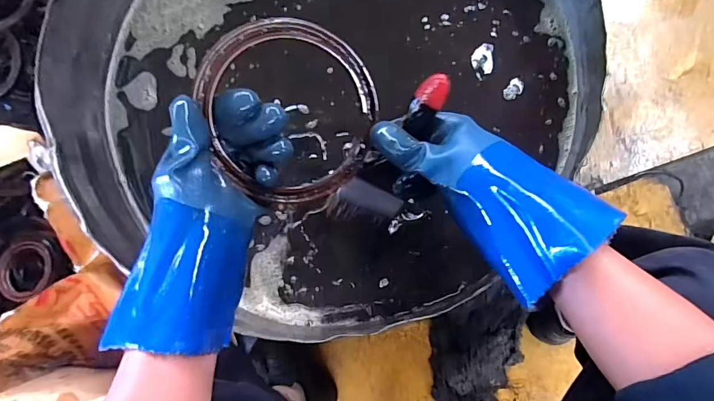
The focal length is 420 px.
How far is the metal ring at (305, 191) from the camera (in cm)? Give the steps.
Opposite edges: (285, 17), (285, 207)
Real size ≈ 16.4 cm
Apparent size = 207 − 17 = 190 px
Depth = focal length × real size / apparent size = 420 × 16.4 / 190 = 36.3 cm
